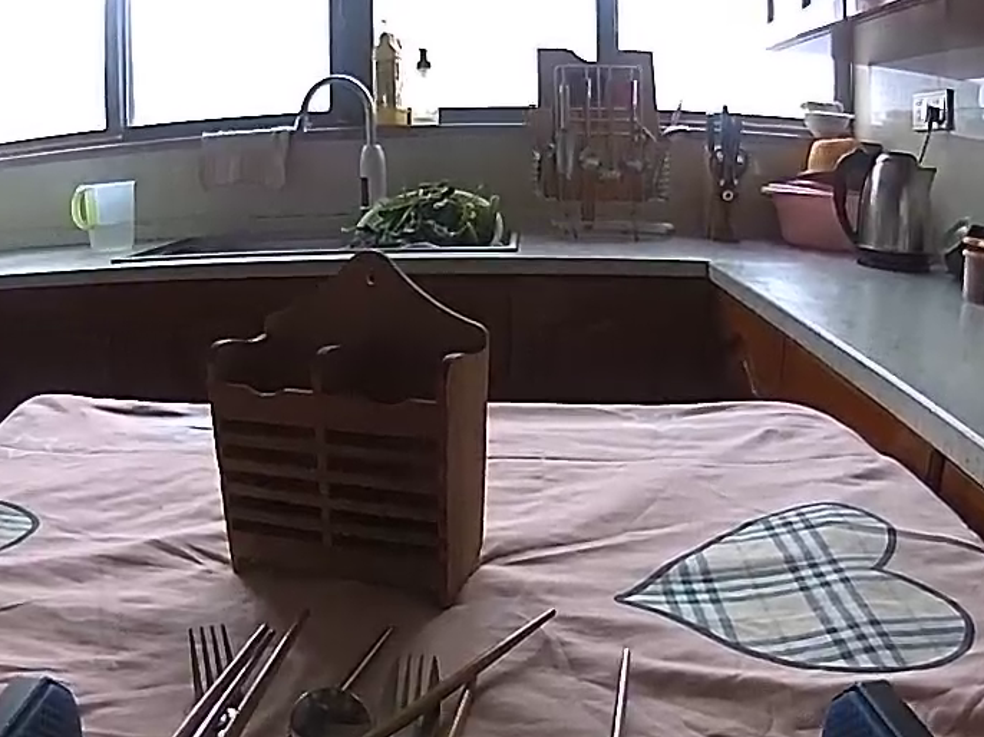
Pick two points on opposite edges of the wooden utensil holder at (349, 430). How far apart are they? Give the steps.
Physical span ≈ 19.2 cm
Opposite edges: (342, 580), (351, 254)
Span in the image = √((351 - 342)² + (580 - 254)²) = 326 px
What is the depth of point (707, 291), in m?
1.529
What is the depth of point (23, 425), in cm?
79.2
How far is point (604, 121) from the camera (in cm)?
182.9
